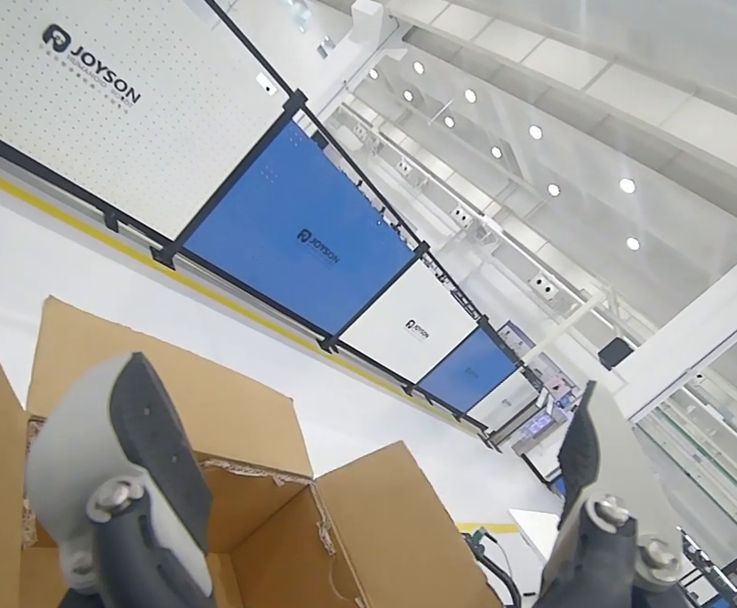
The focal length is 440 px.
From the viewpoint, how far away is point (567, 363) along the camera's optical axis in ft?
24.476

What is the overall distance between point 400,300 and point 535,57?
7.023 m

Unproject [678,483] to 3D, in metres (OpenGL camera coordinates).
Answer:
(5.806, -3.322, -7.582)

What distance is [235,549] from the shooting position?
522 mm

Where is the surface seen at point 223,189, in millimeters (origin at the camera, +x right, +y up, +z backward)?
(-792, 622, -2483)

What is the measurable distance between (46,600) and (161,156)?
2274mm

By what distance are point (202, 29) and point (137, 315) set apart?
4.213ft

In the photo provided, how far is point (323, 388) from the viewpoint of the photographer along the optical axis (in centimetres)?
303.9

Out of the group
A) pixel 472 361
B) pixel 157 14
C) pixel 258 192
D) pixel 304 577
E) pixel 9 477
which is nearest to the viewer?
pixel 9 477

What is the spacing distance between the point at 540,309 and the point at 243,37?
6.970 metres

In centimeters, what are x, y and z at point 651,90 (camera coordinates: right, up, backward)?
(461.7, 348.9, -738.0)

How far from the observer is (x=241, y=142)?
2.384 metres

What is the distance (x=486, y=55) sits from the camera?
8955 mm

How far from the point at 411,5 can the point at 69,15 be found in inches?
380.05

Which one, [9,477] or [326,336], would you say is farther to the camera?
[326,336]

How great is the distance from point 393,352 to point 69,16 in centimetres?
318.1

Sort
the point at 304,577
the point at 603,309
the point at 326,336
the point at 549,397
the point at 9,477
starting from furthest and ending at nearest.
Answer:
1. the point at 603,309
2. the point at 549,397
3. the point at 326,336
4. the point at 304,577
5. the point at 9,477

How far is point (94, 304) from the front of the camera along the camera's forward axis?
178.9 centimetres

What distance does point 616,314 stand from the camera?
7755 mm

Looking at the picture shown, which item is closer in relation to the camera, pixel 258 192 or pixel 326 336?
pixel 258 192

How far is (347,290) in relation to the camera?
339.9 cm

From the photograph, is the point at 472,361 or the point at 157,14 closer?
the point at 157,14

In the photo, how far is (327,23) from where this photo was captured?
829.0 centimetres
